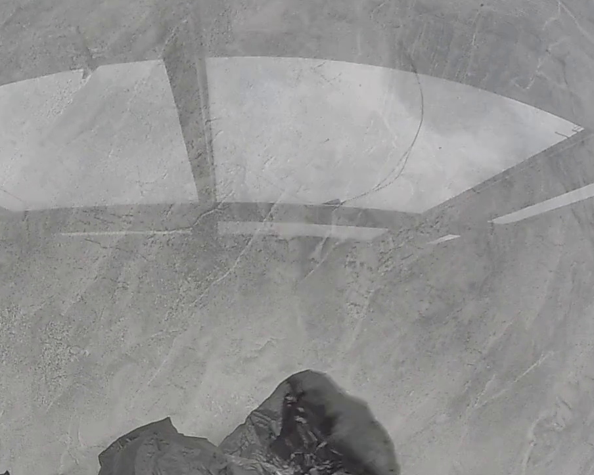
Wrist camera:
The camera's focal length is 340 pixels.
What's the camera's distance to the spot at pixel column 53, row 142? Roughly 14.4 cm
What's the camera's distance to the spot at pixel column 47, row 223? Roughly 13.5 cm
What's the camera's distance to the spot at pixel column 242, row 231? Roughly 15.4 cm
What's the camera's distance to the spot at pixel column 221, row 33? Roughly 17.6 cm
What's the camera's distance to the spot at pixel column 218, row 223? Roughly 15.2 cm
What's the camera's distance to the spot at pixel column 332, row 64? Roughly 18.4 cm
